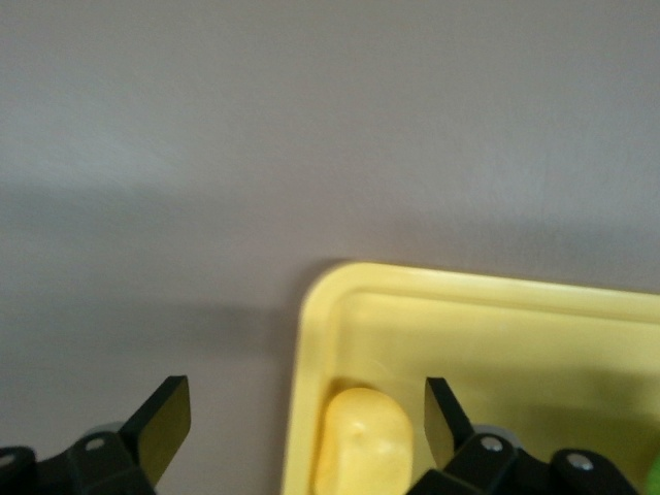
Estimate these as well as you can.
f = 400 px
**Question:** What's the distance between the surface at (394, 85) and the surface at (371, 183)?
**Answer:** I'd say 2.4 in.

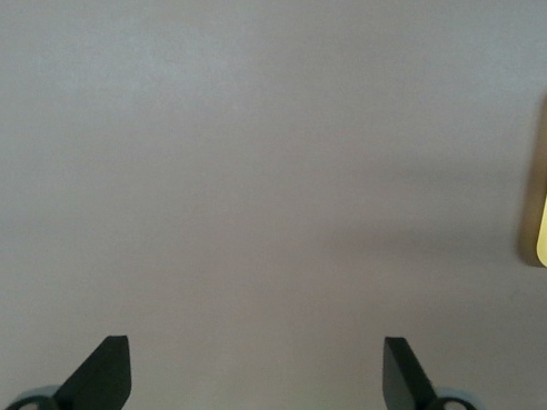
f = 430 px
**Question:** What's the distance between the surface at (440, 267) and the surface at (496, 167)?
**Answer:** I'd say 6.3 in.

